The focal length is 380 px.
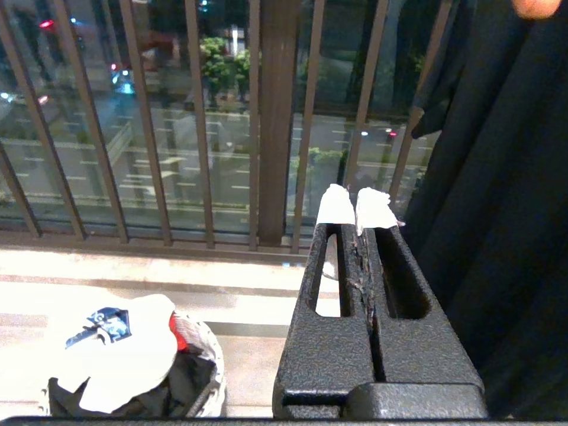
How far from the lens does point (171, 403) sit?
797 millimetres

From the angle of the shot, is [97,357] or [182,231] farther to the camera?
[182,231]

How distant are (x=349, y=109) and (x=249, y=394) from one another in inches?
33.77

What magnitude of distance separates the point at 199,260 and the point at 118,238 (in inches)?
10.58

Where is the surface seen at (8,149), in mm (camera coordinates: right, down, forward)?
(-732, -170, 1086)

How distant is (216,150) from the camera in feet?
3.36

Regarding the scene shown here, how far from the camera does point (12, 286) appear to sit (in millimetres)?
1293

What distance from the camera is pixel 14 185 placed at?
116.8 centimetres

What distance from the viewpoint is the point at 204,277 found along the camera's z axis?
1.17 m

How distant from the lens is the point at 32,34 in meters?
0.87

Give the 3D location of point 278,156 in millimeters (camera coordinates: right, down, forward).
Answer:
(-12, -145, 985)

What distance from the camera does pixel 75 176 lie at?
1.13m

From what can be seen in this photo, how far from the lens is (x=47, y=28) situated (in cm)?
86.3

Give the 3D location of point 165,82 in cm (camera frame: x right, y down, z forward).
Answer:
(-27.2, -30.4, 91.5)

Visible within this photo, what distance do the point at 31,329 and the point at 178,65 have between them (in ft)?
3.32

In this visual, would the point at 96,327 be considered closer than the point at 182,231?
Yes

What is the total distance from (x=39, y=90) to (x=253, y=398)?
3.233 ft

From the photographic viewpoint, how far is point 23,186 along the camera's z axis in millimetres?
1170

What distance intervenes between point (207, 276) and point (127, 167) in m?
0.38

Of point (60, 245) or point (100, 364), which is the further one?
point (60, 245)

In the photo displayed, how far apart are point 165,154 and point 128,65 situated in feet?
0.78
